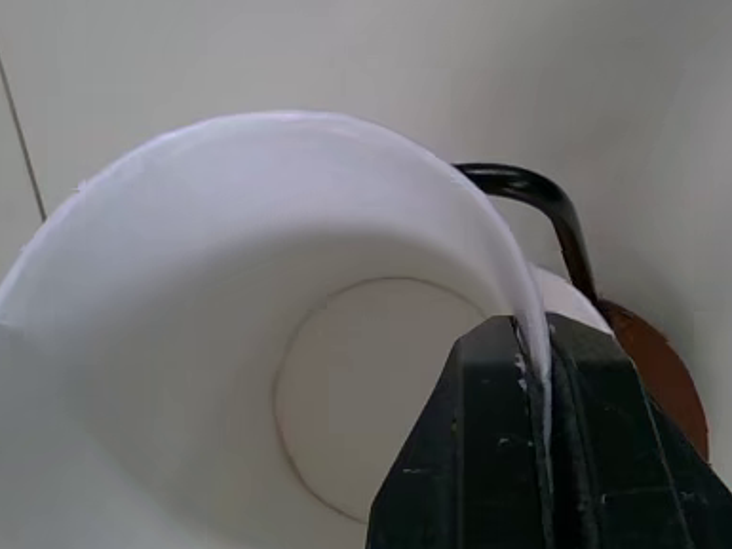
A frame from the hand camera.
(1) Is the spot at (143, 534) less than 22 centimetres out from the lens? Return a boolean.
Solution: True
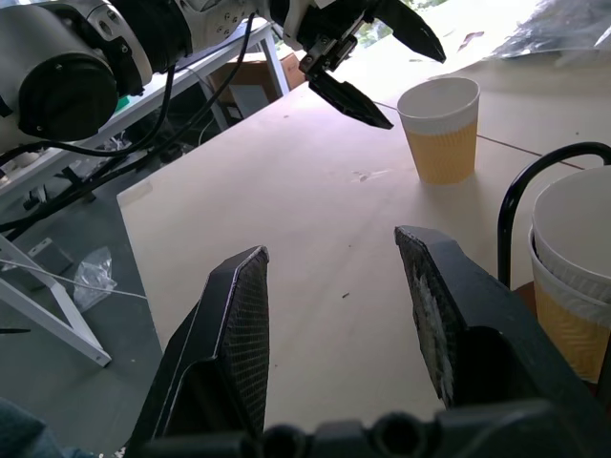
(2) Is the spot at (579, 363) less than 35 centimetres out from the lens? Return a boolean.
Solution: True
